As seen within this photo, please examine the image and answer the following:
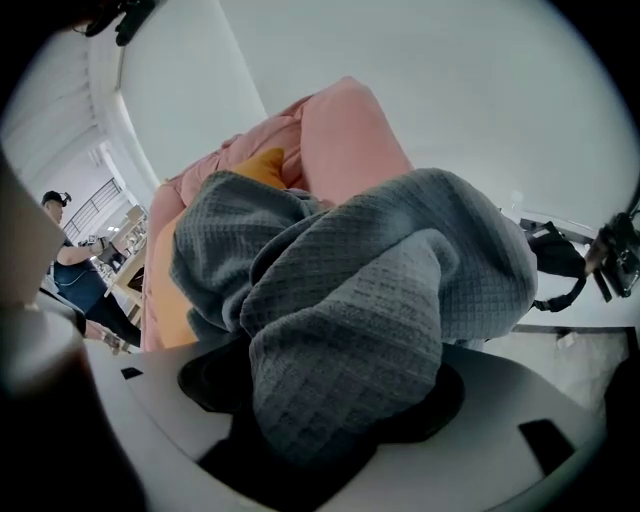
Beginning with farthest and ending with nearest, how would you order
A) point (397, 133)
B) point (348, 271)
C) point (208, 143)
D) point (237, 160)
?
1. point (208, 143)
2. point (397, 133)
3. point (237, 160)
4. point (348, 271)

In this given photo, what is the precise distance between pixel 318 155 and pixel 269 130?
0.474 feet

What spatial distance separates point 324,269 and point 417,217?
2.94 inches

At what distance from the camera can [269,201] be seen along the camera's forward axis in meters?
0.126

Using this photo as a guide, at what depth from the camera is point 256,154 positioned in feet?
0.815

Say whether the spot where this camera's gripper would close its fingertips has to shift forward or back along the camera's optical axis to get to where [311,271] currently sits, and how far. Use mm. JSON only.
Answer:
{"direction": "back", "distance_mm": 18}

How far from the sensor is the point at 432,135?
0.987 ft

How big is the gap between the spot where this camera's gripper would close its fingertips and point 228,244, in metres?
0.093

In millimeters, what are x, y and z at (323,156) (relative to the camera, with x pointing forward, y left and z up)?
(179, -7, 133)

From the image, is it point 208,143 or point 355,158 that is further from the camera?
point 208,143

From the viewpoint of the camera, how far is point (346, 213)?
0.091m

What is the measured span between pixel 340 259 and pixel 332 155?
5.83 inches

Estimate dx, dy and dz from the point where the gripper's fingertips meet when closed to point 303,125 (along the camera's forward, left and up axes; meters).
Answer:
(0.115, 0.019, 0.289)

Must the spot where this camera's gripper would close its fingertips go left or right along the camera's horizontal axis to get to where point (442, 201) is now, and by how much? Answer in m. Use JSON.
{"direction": "right", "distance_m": 0.101}

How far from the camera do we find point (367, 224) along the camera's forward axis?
9.0 centimetres

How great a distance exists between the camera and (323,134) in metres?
0.177

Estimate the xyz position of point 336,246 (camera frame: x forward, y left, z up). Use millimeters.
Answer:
(90, -11, 6)

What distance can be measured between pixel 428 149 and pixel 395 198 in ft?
1.526

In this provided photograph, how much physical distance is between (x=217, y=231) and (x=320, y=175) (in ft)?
0.478

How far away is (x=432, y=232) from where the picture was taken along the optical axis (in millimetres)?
93

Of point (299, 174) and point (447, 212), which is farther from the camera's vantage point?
point (299, 174)

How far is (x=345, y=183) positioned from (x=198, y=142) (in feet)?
3.242

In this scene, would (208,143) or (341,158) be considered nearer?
(341,158)

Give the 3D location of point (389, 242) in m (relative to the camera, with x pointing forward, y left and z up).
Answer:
(0.090, -0.045, 0.009)

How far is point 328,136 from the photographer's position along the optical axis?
0.555ft

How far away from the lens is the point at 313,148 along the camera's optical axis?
197 mm

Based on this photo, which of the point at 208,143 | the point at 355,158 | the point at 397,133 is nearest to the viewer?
the point at 355,158
